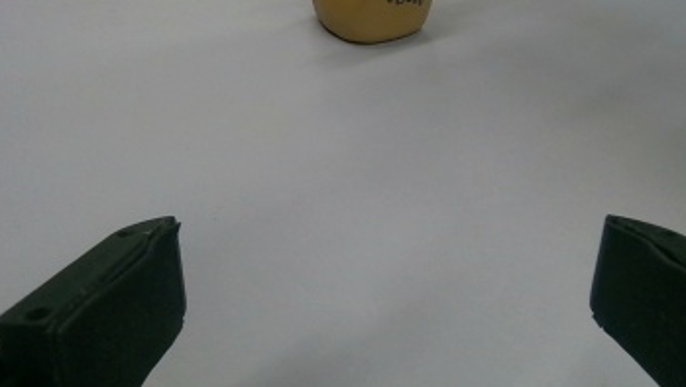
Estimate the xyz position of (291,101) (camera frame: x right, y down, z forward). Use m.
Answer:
(-0.029, -0.052, 0.241)

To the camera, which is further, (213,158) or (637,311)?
(213,158)

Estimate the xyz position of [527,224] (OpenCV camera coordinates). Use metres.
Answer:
(0.083, 0.014, 0.190)

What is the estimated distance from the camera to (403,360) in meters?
0.14

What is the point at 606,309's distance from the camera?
0.284 feet

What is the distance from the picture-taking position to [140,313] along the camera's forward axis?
0.07 metres

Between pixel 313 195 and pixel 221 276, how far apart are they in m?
0.06

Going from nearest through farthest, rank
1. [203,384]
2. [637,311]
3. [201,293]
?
[637,311]
[203,384]
[201,293]

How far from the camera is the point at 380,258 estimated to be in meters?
0.17

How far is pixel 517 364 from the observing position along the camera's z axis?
0.468 ft

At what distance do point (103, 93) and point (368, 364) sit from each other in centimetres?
19.8

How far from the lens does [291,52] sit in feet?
0.92

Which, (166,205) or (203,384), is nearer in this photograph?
(203,384)

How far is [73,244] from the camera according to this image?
0.16m

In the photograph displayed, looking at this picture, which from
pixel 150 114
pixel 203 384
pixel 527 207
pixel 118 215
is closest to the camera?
pixel 203 384

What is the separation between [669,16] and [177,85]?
17.42 inches

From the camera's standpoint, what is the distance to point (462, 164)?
21.6 cm

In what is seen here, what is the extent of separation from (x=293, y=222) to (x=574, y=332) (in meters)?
0.12

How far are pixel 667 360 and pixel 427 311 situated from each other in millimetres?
86

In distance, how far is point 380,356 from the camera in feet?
0.46

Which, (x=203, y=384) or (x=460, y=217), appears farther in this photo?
(x=460, y=217)

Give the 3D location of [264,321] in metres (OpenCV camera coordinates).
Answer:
(-0.027, 0.044, 0.145)

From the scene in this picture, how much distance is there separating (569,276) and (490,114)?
11.2 cm
